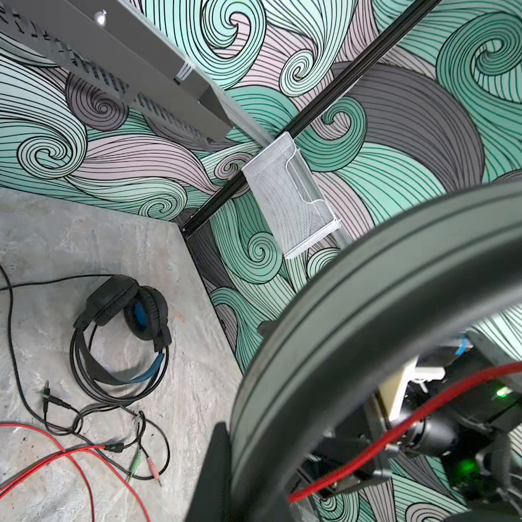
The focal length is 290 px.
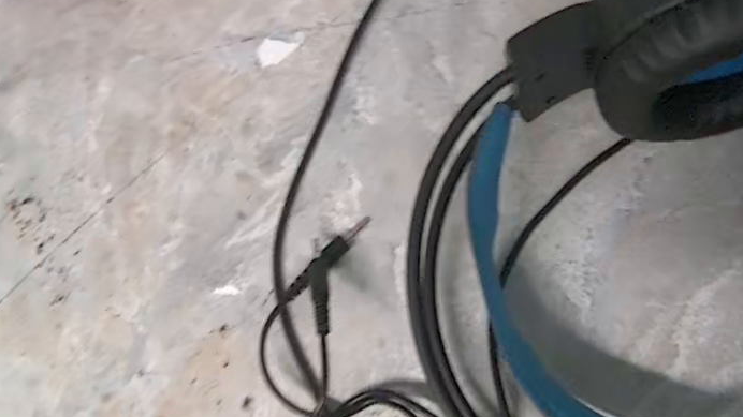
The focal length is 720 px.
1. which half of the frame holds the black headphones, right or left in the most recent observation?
Right
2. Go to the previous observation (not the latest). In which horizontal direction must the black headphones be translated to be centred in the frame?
Right
